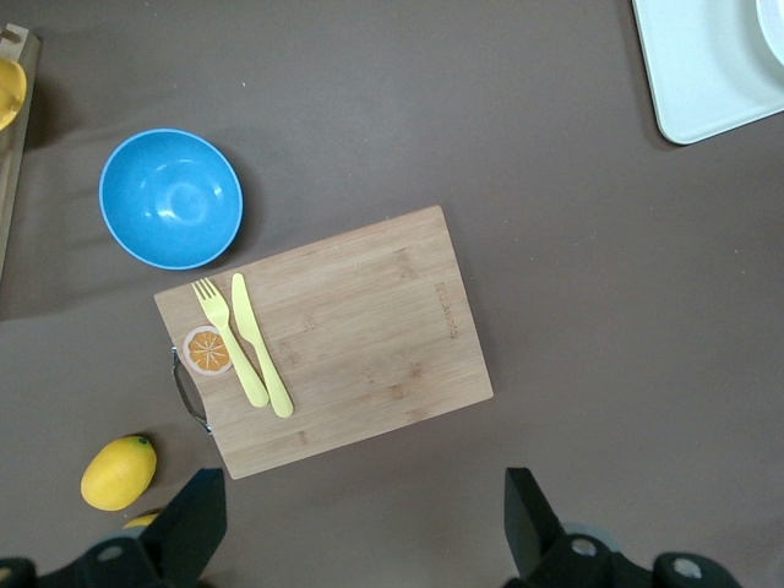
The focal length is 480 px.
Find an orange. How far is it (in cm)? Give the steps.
Location: (205, 352)
Edges: (195, 328), (213, 374)
Apparent span = sqrt((213 - 195)^2 + (374 - 328)^2) = 49 px
Physical span: about 5.5 cm
Distance = focal length * physical span / apparent span = 480 * 5.5 / 49 = 53.9 cm
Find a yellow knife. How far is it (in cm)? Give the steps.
Location: (249, 330)
Edges: (232, 282), (285, 417)
Apparent span = sqrt((285 - 232)^2 + (417 - 282)^2) = 145 px
Physical span: about 16.5 cm
Distance = focal length * physical span / apparent span = 480 * 16.5 / 145 = 54.6 cm
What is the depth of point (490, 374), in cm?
57.6
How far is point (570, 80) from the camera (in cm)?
51.9
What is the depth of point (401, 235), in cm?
52.2
